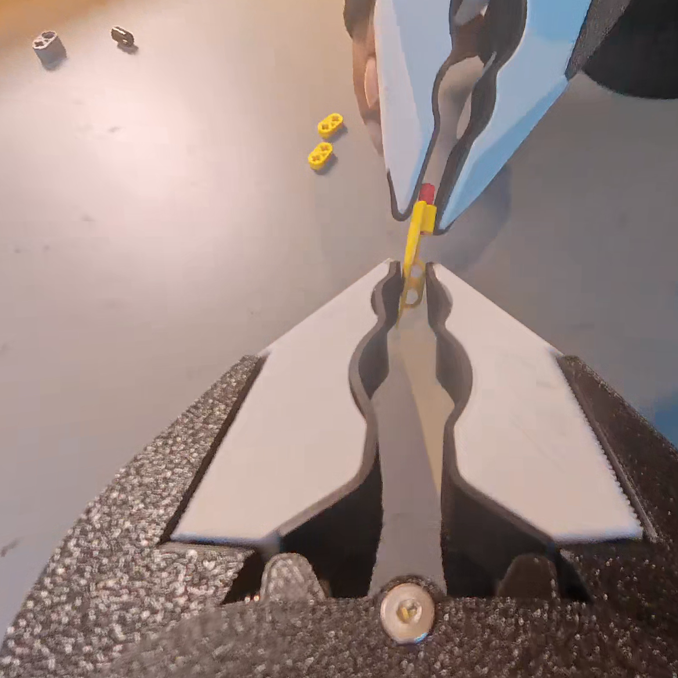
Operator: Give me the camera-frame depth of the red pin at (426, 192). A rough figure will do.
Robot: 145mm
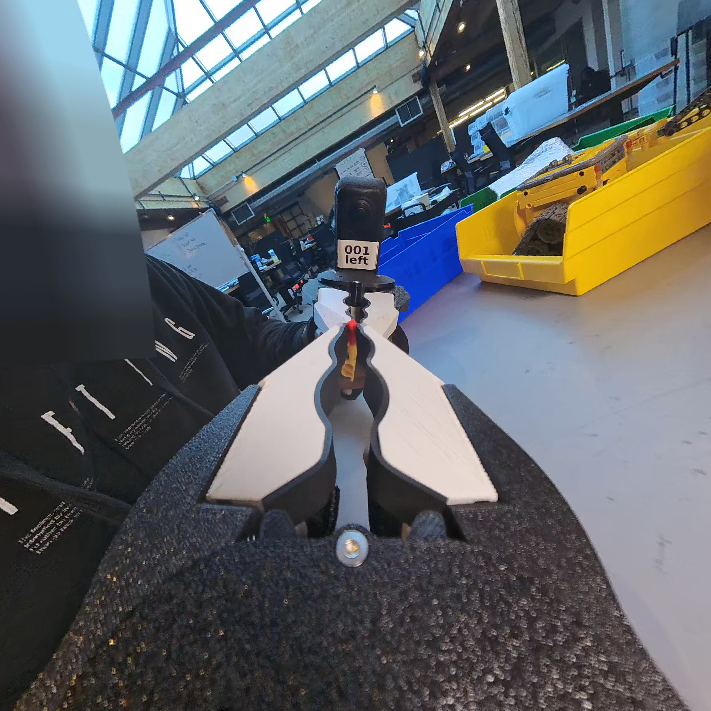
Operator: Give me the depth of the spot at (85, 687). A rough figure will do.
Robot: 38mm
